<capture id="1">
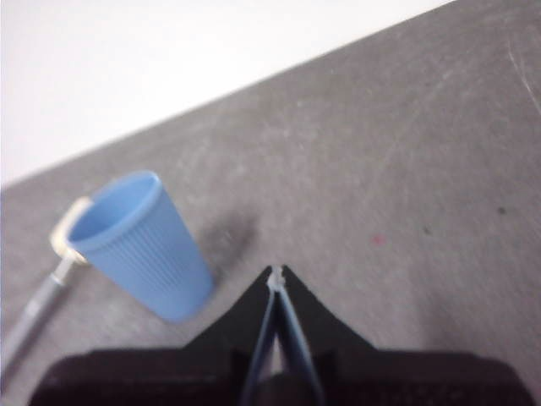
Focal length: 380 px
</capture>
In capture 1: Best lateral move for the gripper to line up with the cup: left.
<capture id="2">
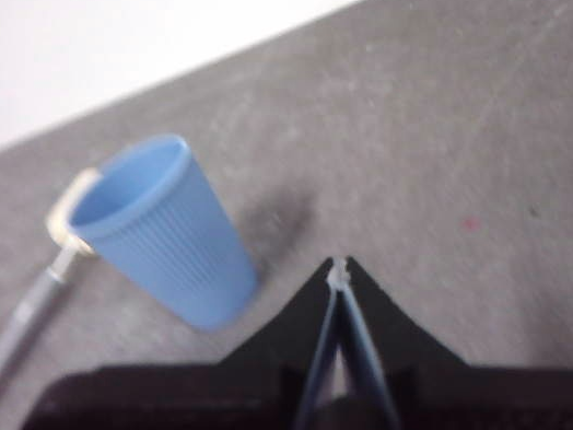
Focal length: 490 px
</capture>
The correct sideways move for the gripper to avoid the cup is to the right.
